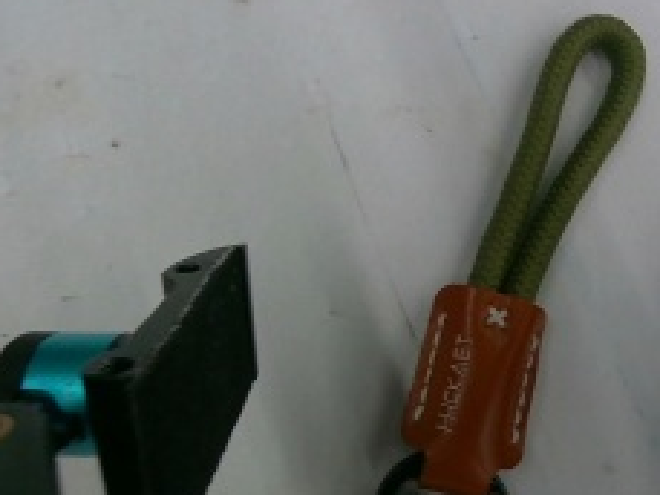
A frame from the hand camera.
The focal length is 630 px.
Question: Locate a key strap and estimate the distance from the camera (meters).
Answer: (511, 303), 0.119 m

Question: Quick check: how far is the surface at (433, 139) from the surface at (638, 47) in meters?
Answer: approx 0.050 m

